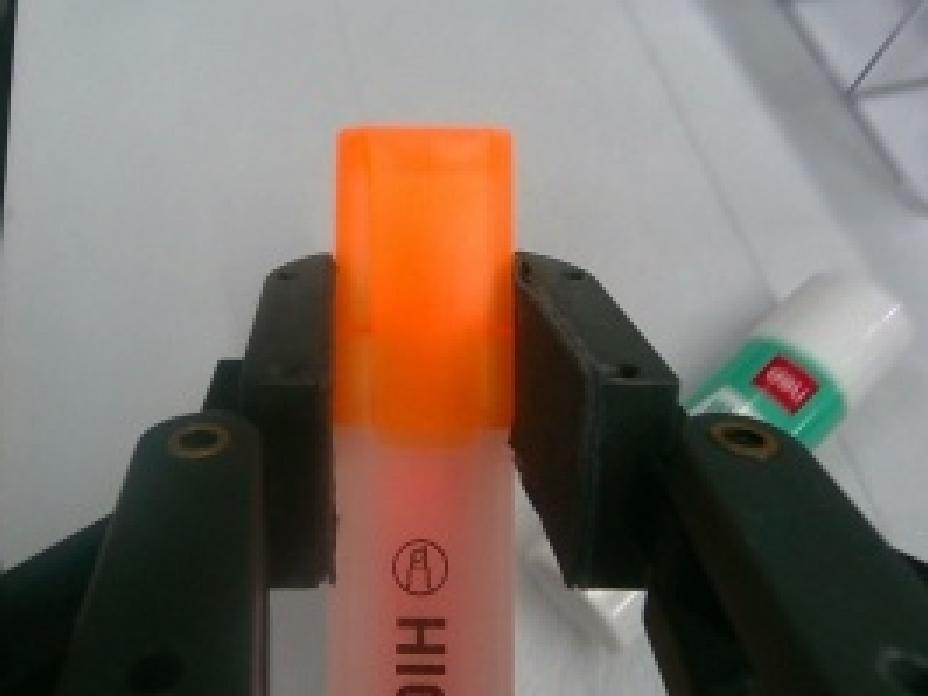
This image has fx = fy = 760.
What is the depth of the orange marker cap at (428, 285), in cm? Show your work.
Physical size ≈ 2.2 cm
Edges: (337, 285), (509, 285)
Size in the image = 509 - 337 = 172 px
Depth = focal length × physical size / size in the image = 760 × 2.2 / 172 = 9.7 cm
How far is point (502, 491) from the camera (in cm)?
9.7
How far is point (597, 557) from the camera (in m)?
0.08
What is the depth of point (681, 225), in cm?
20.5
